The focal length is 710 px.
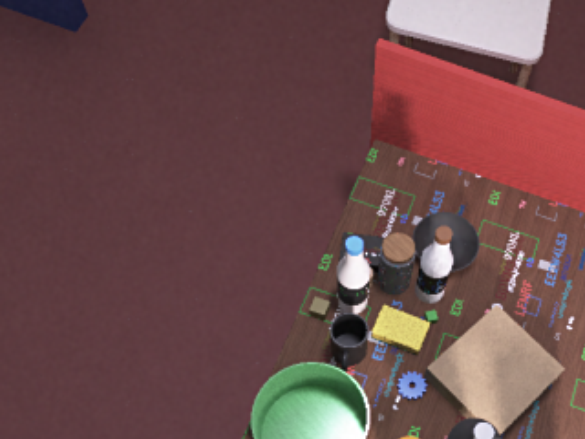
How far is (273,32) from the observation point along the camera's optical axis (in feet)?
8.663

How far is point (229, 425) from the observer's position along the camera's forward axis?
192.6 cm

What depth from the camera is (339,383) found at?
1296 mm

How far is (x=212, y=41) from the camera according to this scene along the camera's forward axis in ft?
8.611

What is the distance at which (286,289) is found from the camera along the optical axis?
212.7 centimetres

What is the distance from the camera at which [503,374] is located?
50.36 inches

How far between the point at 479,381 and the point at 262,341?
2.908 feet

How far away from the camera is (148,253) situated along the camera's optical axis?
2.213 m

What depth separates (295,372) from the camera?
1274 millimetres

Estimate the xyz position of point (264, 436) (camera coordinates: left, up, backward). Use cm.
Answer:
(5.6, -39.7, -129.9)

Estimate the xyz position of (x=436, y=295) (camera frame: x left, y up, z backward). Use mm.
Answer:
(-282, -149, -1393)
